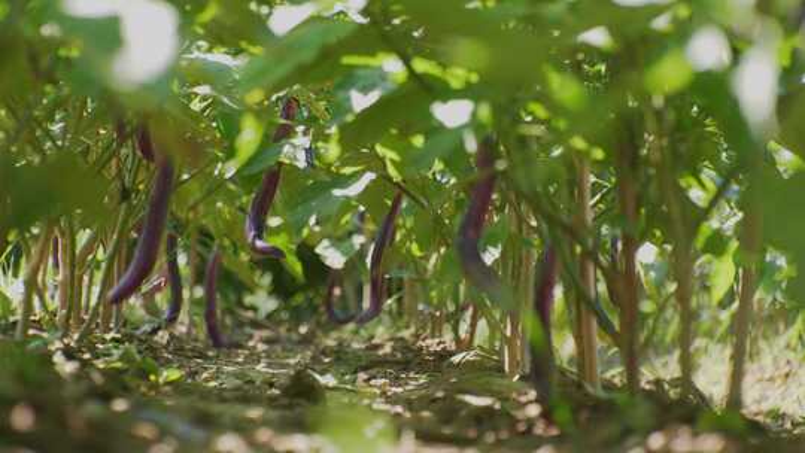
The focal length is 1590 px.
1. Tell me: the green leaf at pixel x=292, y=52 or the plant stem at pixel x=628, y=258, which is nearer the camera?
the green leaf
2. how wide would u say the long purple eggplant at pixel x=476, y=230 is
0.03 m
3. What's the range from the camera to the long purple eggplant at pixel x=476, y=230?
2.30 m
